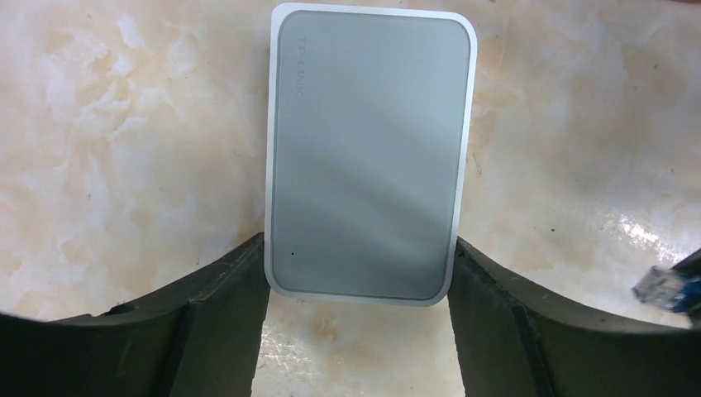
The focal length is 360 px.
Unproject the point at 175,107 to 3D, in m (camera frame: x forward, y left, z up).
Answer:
(0.144, 0.074, 0.037)

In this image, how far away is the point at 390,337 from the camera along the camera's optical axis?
0.16 metres

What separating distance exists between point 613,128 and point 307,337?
0.549ft

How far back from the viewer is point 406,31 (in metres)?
0.12

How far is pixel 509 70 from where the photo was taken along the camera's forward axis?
154mm

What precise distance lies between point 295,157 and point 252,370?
0.242ft

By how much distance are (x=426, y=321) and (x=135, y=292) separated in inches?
5.04

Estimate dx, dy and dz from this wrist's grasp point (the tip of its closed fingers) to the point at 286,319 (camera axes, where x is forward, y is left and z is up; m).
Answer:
(0.008, 0.031, -0.034)

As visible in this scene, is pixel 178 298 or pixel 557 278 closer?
pixel 178 298

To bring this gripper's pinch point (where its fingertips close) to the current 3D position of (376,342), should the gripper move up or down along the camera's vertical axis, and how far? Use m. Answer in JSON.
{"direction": "down", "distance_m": 0.046}

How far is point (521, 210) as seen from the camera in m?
0.16

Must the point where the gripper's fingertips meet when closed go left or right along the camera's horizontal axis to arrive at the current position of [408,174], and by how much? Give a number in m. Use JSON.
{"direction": "right", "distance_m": 0.018}

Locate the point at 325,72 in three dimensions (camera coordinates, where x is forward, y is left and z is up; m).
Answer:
(0.119, 0.010, 0.042)

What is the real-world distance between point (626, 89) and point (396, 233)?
0.13 metres

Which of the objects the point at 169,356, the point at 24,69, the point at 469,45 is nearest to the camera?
the point at 169,356

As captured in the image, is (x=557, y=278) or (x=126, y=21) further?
(x=557, y=278)

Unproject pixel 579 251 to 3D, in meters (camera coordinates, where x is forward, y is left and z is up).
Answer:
(0.165, -0.104, -0.025)

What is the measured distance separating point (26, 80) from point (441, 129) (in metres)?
0.16

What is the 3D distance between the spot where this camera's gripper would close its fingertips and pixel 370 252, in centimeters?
2.0

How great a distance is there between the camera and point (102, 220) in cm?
14.7

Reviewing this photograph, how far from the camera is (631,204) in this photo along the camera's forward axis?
164 mm

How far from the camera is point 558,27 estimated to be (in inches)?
6.03

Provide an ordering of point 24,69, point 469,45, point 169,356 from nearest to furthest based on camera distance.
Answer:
point 169,356, point 469,45, point 24,69

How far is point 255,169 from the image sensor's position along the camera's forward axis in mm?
150

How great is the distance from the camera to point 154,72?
142 mm

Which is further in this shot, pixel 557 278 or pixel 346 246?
pixel 557 278

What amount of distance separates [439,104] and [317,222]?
59 millimetres
